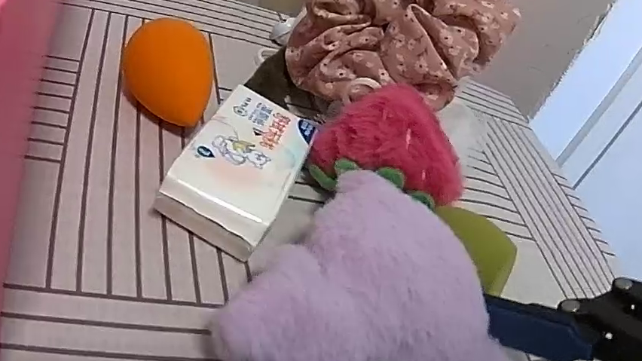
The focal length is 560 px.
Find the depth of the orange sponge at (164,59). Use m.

Its depth is about 0.219 metres.

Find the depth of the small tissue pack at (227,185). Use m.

Its depth is about 0.197 metres.

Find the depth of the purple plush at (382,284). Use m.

Its depth is about 0.169 metres.

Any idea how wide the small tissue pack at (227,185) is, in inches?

I'd say 1.6 inches.

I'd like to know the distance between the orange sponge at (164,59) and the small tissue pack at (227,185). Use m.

I get 0.068 metres.

